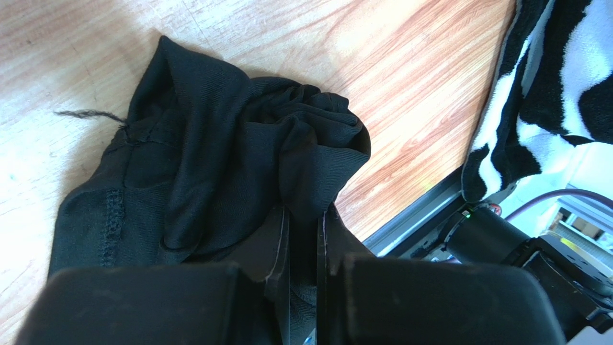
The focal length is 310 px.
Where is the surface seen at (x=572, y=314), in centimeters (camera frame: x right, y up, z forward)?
(19.1, -10.1, 21.6)

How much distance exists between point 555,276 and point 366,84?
0.212 metres

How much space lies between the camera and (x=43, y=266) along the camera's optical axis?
129mm

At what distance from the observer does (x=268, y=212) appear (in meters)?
0.129

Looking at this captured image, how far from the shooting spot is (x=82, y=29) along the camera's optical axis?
93 mm

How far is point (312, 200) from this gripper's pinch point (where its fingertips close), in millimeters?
37

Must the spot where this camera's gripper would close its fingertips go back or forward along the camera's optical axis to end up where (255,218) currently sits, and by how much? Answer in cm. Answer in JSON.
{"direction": "back", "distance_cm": 2.3}

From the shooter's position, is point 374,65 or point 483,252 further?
point 483,252

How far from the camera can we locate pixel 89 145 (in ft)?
0.368

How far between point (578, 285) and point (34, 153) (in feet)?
1.071

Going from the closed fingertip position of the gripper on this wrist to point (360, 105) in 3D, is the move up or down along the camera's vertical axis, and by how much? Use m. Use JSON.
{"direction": "up", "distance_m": 0.054}

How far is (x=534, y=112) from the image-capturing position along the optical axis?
0.811 ft

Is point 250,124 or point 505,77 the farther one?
point 505,77

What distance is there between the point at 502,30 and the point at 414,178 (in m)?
0.119

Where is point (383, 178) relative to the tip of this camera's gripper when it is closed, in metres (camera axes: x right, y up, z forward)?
(0.060, 0.012, 0.079)

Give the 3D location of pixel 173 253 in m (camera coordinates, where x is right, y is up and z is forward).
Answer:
(-0.052, -0.033, 0.124)

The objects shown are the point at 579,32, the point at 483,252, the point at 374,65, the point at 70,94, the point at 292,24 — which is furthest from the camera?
the point at 483,252

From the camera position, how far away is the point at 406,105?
196 mm

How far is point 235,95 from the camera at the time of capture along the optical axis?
0.394 feet

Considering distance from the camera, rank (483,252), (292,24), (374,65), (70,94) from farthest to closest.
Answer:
(483,252)
(374,65)
(292,24)
(70,94)

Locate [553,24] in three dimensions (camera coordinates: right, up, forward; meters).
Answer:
(0.167, 0.098, 0.204)

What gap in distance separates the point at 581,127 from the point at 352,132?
218 millimetres

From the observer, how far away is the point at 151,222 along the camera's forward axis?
122mm

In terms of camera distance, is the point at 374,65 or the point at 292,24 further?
the point at 374,65

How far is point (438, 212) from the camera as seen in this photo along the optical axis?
1.033ft

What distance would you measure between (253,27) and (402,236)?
0.253 metres

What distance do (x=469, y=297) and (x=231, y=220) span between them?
0.346 feet
